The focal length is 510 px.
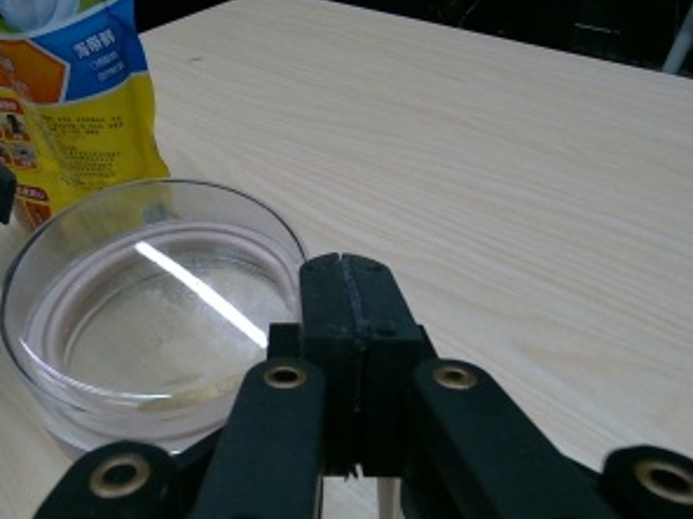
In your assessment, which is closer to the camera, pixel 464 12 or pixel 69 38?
pixel 69 38

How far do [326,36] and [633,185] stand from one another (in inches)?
13.21

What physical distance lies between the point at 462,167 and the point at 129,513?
335mm

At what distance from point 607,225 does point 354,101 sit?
0.706 feet

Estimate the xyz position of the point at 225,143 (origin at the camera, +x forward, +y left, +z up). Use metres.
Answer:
(0.375, 0.091, 0.087)

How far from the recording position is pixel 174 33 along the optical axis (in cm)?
54.2

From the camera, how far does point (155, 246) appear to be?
138 millimetres

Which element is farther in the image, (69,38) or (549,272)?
(549,272)

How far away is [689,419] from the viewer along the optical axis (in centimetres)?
22.2

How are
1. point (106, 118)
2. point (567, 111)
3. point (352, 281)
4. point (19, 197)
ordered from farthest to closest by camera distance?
point (567, 111) → point (19, 197) → point (106, 118) → point (352, 281)

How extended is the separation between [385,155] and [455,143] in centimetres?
5.4

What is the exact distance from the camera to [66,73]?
0.195 metres

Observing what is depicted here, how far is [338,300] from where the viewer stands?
91mm

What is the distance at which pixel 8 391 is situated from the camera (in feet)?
0.711

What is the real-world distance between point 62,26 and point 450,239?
21.9cm

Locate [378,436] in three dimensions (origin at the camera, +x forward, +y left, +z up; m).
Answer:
(0.081, -0.005, -0.028)

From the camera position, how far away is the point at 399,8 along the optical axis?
1.604m

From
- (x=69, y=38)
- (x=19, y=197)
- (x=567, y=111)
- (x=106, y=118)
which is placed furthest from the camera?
(x=567, y=111)

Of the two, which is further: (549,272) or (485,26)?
(485,26)

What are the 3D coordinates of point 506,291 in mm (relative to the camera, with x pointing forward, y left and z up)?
(272, -82, -16)

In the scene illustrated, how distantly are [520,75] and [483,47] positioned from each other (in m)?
0.068

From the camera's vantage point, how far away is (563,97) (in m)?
0.434

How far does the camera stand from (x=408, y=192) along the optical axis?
333 mm
